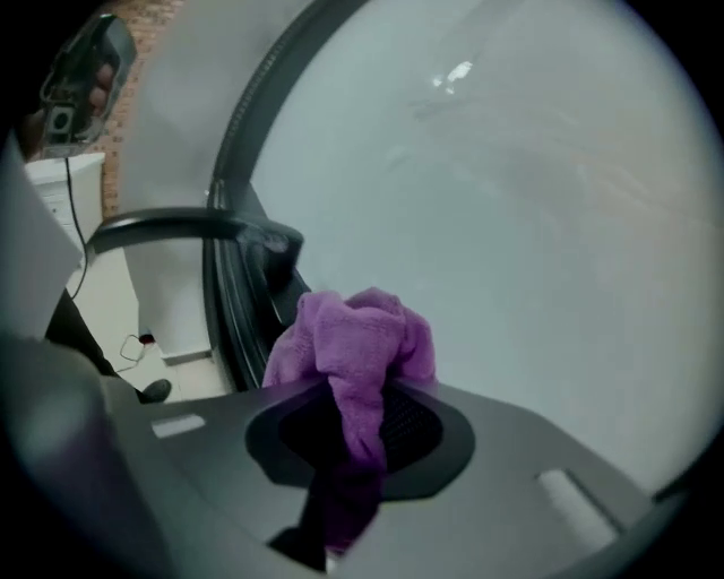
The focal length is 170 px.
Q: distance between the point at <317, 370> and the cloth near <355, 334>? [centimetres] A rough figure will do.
3 centimetres
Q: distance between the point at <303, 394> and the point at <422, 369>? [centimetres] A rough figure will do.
6 centimetres
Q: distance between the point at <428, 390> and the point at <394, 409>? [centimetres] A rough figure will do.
2 centimetres
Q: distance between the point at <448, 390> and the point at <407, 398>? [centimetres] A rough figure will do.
2 centimetres
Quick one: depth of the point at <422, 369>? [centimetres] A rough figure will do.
9 centimetres
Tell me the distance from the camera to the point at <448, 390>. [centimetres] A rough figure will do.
7 centimetres
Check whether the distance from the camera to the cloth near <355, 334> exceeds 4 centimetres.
yes
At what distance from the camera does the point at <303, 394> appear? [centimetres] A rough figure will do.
7 centimetres
